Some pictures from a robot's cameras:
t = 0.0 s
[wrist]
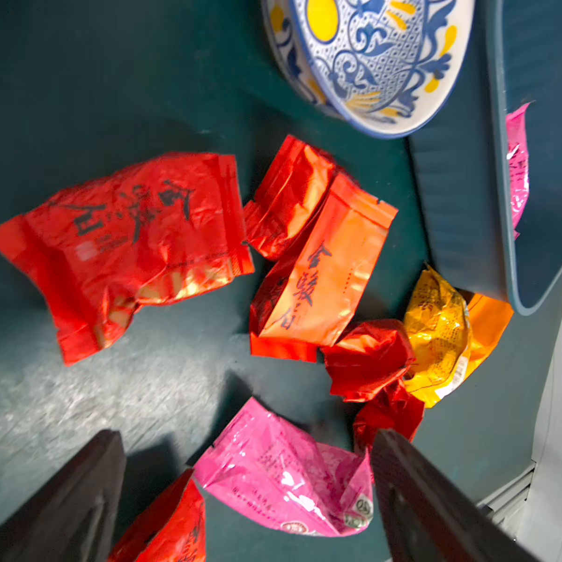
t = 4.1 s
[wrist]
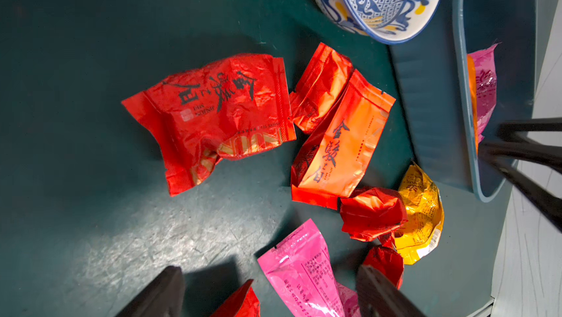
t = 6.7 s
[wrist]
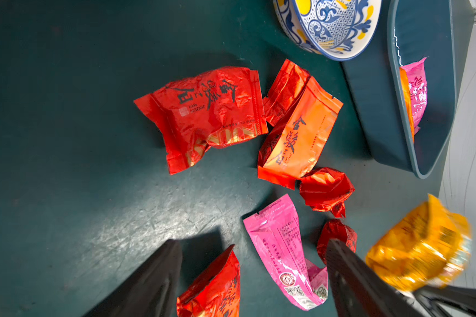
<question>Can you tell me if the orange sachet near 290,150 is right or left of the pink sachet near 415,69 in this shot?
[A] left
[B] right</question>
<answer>A</answer>
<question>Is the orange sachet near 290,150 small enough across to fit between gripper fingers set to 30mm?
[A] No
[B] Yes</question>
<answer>A</answer>
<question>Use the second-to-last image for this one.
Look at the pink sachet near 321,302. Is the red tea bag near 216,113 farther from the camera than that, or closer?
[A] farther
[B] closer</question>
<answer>B</answer>
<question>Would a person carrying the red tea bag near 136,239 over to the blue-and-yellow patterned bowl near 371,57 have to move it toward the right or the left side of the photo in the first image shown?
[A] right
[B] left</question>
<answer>A</answer>
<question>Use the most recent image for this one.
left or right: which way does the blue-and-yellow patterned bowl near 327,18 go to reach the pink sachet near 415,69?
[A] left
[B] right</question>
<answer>B</answer>
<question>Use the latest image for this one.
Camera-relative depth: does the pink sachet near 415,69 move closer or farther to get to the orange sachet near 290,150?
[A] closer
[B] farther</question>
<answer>A</answer>
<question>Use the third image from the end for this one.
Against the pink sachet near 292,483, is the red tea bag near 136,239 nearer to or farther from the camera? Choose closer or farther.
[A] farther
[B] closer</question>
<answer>B</answer>
